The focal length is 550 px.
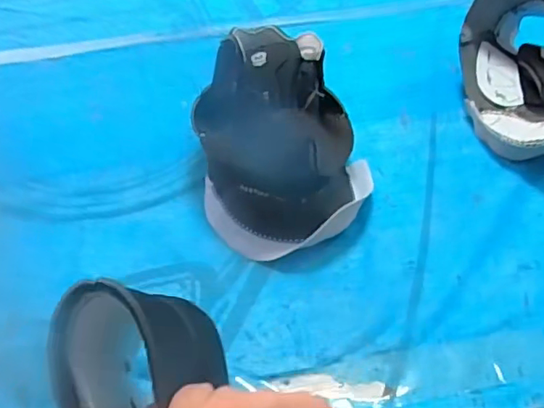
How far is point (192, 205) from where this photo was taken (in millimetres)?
614

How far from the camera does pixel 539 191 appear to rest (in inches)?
23.51

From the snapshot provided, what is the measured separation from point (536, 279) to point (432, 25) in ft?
1.710

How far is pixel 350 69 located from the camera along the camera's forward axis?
2.599ft

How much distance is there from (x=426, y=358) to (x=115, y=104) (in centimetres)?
54.2

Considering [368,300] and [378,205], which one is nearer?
[368,300]

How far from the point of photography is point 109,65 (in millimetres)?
854

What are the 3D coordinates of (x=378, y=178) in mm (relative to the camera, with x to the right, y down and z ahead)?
(121, -28, 622)

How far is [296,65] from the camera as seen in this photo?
596 mm

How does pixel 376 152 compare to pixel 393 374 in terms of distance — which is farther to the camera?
pixel 376 152

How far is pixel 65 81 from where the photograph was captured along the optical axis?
0.829 m

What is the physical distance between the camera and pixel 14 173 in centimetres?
66.6

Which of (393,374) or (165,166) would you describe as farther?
(165,166)

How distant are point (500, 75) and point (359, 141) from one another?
0.212m

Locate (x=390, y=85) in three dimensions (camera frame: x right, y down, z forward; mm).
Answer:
(166, -166, 769)

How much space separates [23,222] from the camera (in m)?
0.605

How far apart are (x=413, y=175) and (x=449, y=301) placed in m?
0.176

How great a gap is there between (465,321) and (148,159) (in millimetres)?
410

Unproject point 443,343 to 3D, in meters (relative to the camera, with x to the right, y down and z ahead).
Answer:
(0.147, 0.119, 0.469)

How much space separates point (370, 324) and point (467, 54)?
43.3 centimetres

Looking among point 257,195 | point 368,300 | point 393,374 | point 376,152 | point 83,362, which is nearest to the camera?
point 83,362

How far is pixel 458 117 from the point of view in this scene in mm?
706

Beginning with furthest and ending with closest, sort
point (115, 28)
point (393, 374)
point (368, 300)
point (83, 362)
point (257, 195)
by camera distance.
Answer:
1. point (115, 28)
2. point (257, 195)
3. point (368, 300)
4. point (393, 374)
5. point (83, 362)
